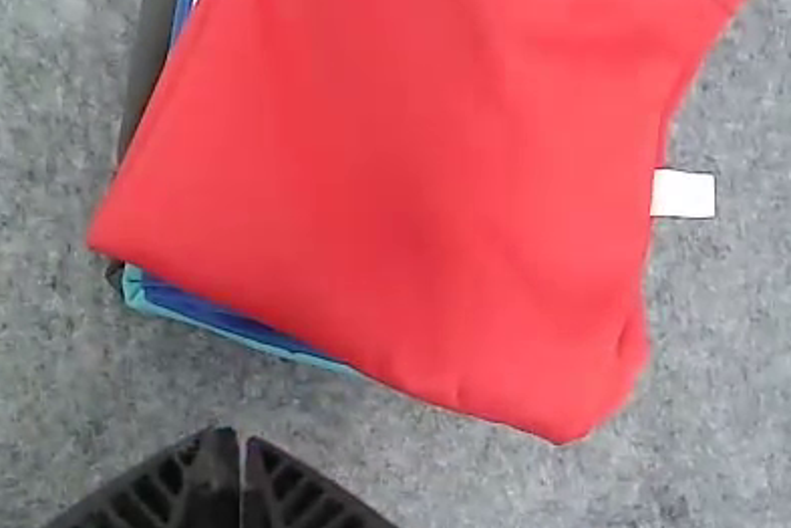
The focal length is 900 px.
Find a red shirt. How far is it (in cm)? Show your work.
Position in the image: (421, 127)
Opposite edges: (177, 3), (663, 153)
Apparent size = sqrt((663 - 177)^2 + (153 - 3)^2) = 509 px
True size ≈ 14.4 cm
Depth = focal length * true size / apparent size = 900 * 14.4 / 509 = 25.5 cm
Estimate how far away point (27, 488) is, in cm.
26.7
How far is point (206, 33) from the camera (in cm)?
23.9
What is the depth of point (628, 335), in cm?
24.3
